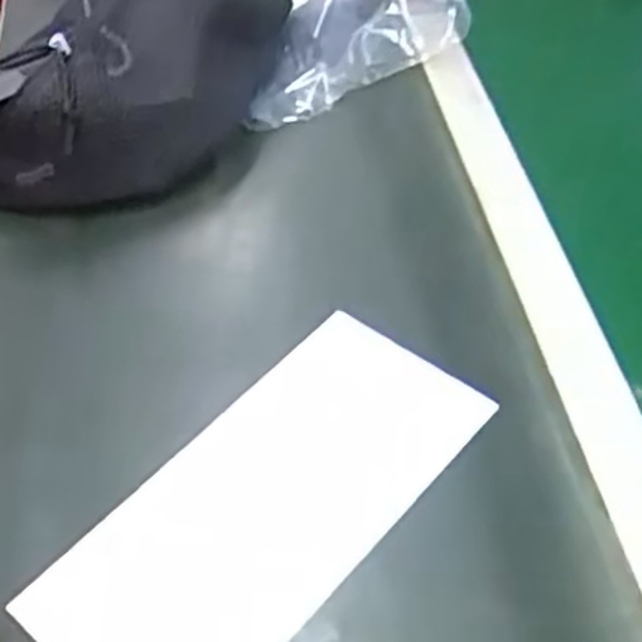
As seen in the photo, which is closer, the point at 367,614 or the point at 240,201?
the point at 367,614

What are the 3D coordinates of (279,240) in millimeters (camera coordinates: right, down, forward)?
(-25, -48, 551)

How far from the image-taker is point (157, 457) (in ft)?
1.43

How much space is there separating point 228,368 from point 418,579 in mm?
144

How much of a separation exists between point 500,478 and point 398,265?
0.15m

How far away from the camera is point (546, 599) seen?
1.280ft

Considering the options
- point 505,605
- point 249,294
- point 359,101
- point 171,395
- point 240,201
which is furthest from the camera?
point 359,101

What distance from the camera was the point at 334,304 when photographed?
20.11 inches

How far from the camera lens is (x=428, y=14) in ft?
2.17

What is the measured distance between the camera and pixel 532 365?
1.573ft

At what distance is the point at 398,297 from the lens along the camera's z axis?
1.677ft

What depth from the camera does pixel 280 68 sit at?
2.143 feet

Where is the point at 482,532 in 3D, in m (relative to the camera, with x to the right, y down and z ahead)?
(0.070, 0.091, 0.412)

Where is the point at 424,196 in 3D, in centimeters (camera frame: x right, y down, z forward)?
(6.2, -7.5, 57.1)

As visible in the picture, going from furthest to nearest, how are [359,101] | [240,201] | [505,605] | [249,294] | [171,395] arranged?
[359,101], [240,201], [249,294], [171,395], [505,605]

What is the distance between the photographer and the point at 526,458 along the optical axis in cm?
43.5

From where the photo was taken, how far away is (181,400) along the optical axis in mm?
457

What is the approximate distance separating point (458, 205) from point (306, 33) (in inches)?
7.36

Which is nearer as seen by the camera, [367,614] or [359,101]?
[367,614]

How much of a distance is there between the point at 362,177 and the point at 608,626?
1.004ft

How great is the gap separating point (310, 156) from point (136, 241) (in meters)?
0.13

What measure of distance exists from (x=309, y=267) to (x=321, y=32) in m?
0.21
